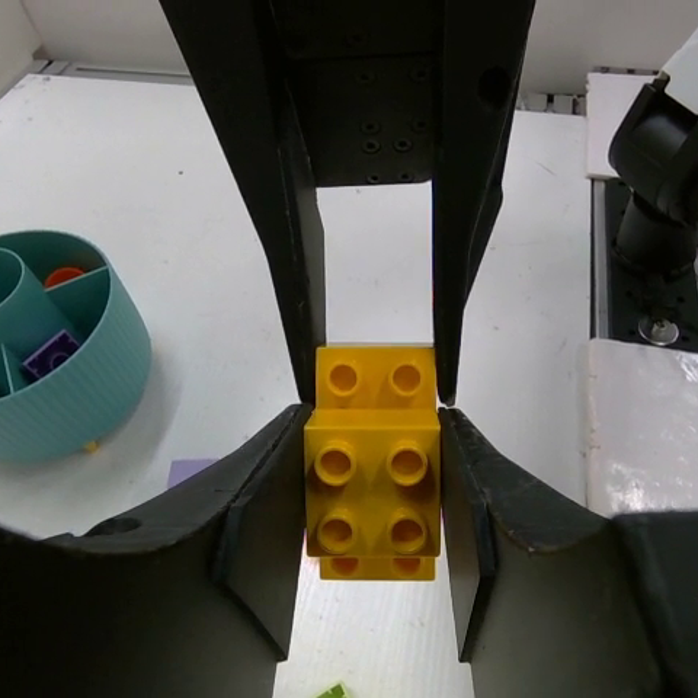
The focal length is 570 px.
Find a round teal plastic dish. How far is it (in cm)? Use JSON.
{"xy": [64, 393], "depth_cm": 34.4}
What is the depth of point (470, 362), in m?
0.441
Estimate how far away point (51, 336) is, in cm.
37.1
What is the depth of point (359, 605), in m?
0.342
